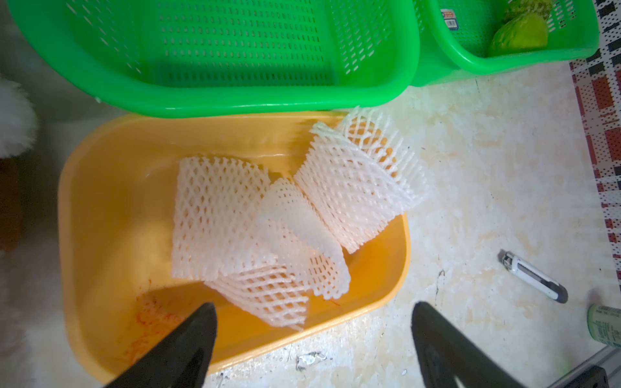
<question>Suppose a robot must pull the shallow green basket seen at (165,58), not push it, so it ends up further off-centre in the image. Which side of the shallow green basket seen at (165,58) should the gripper hold, right or left? Return JSON.</question>
<answer>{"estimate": "left"}</answer>
<question>Which border of the frame, left or right, lies nearest the shallow yellow plastic tray seen at (126,303)? Return JSON.</question>
<answer>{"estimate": "left"}</answer>
